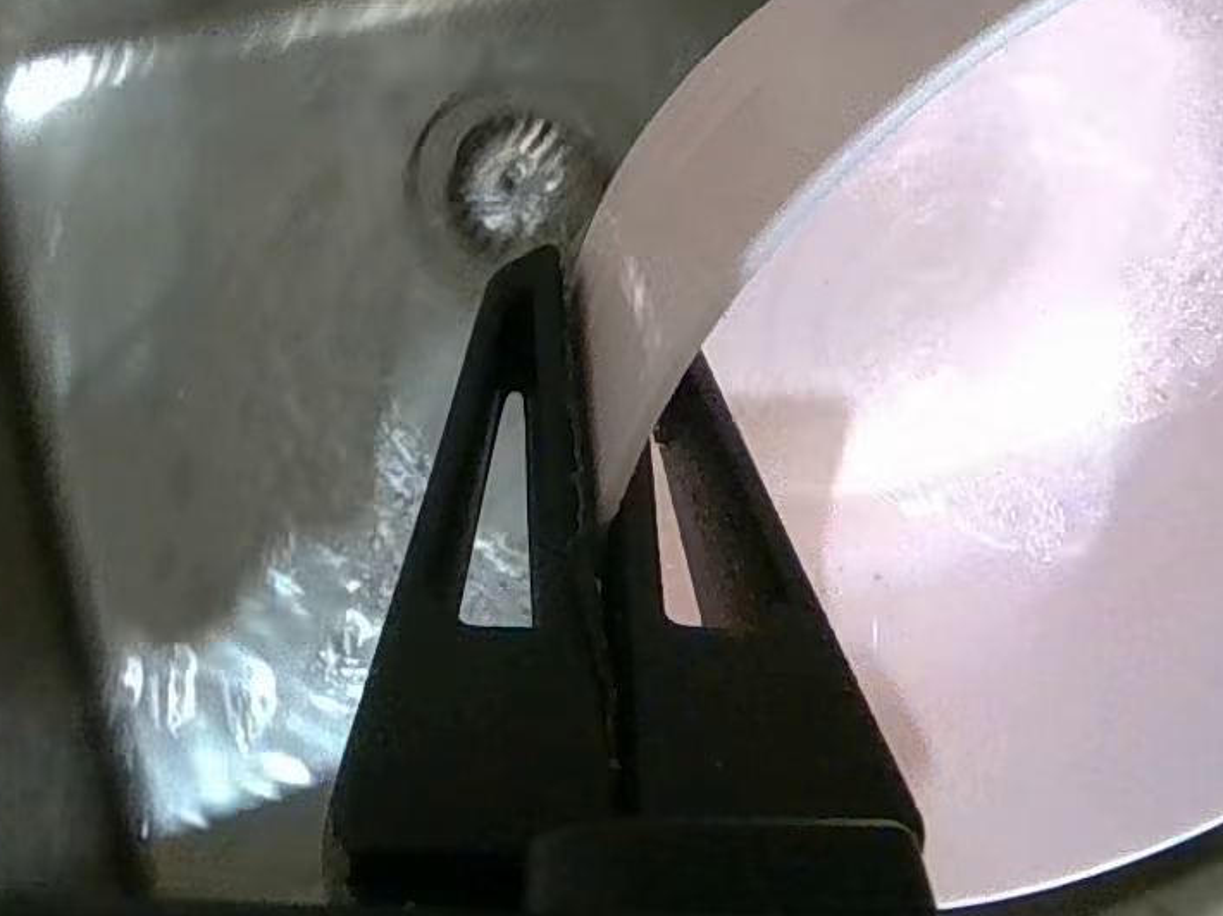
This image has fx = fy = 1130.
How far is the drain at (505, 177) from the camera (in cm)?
55.3
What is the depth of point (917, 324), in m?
0.173
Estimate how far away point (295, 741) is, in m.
0.453
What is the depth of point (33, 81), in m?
0.506
